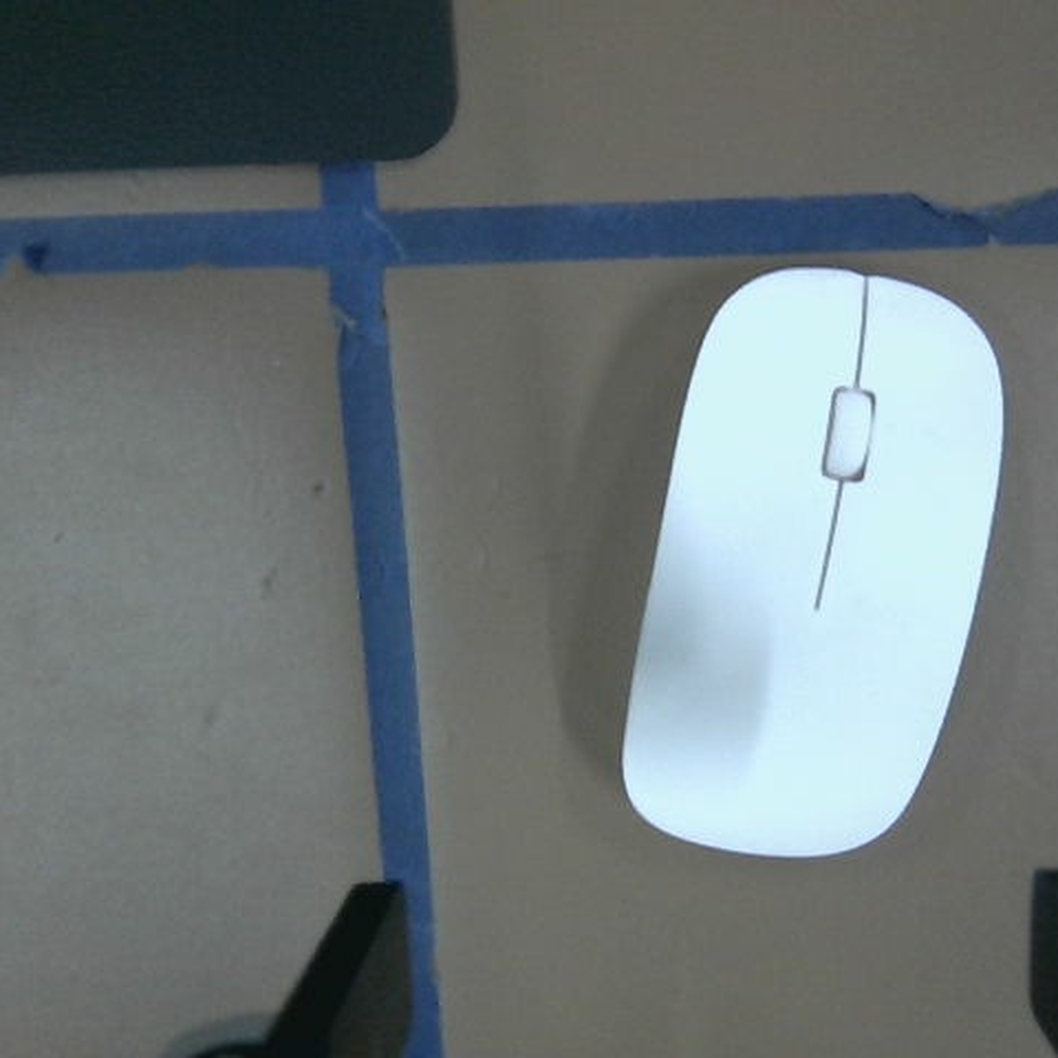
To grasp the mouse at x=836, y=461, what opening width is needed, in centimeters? My estimate is 5.7 centimeters.
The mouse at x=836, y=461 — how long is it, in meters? 0.110 meters or so.
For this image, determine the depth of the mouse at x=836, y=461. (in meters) It's about 0.175 meters away.
